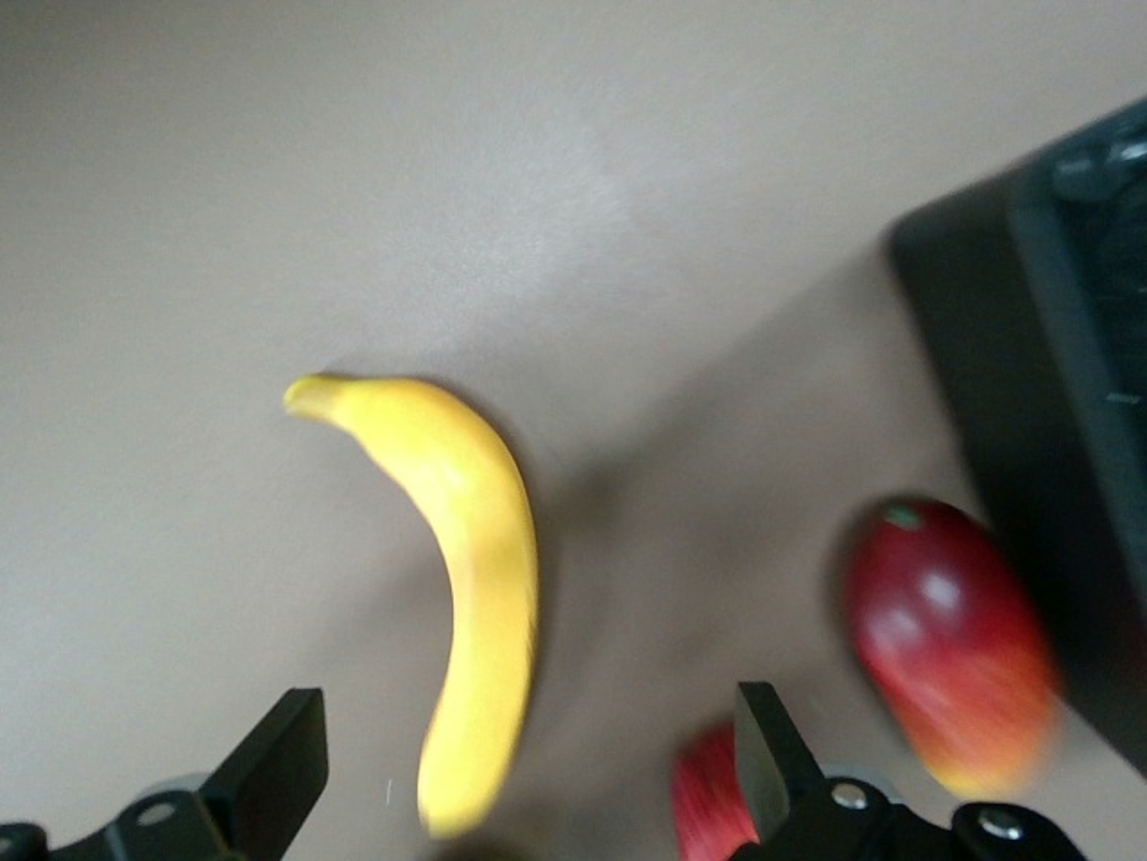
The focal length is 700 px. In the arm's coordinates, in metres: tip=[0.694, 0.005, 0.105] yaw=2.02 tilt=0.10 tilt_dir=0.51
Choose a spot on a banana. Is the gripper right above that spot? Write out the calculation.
Banana: at (456, 573)
Spot straight below the gripper: (551, 534)
Gap right in the picture: about -0.035 m
Gap up in the picture: about -0.006 m
Picture right, in the arm's axes = (cos(yaw), sin(yaw)) = (cos(2.02), sin(2.02)) = (-0.434, 0.901)
Picture up, in the arm's axes = (-sin(yaw), cos(yaw)) = (-0.901, -0.434)
Move = gap right * picture right + gap up * picture up = -0.035 * (-0.434, 0.901) + (-0.006) * (-0.901, -0.434) = (0.021, -0.029) m
Goal = tip + move = (0.694, 0.005) + (0.021, -0.029) = (0.715, -0.024) m
Length of the move = sqrt(0.021^2 + (-0.029)^2) = 0.036 m
Lined up (within 0.02 m)? 0.036 >= 0.02, so no
